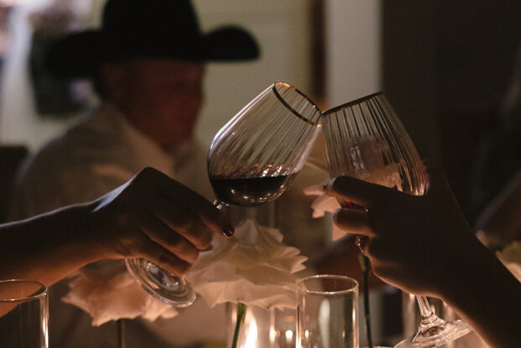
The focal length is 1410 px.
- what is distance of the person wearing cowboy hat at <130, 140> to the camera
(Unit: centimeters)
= 248.7
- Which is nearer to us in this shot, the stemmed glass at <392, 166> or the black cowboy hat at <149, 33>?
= stemmed glass
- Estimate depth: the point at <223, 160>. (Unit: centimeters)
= 128.5
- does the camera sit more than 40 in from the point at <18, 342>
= Yep.
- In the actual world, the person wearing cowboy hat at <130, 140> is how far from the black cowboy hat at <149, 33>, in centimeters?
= 22.2
